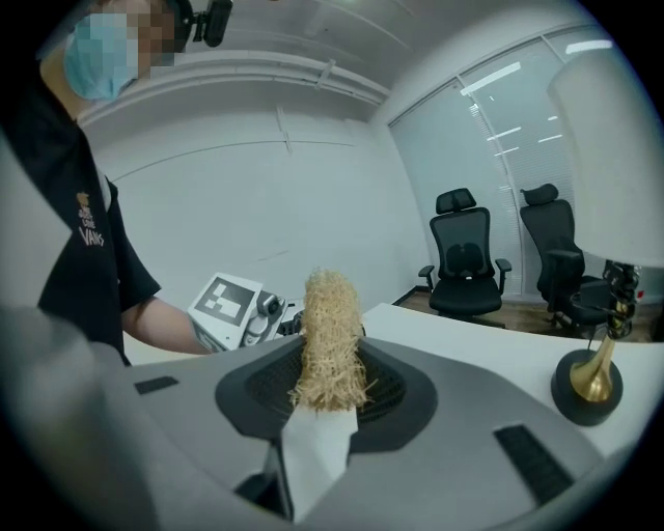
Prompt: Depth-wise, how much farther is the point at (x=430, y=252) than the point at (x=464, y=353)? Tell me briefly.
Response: About 1.60m.

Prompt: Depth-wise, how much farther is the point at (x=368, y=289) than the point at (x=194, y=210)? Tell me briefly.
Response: About 0.72m.

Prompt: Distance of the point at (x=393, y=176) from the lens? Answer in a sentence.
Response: It's 1.88m away.

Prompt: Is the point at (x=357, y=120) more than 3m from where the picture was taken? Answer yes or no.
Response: no

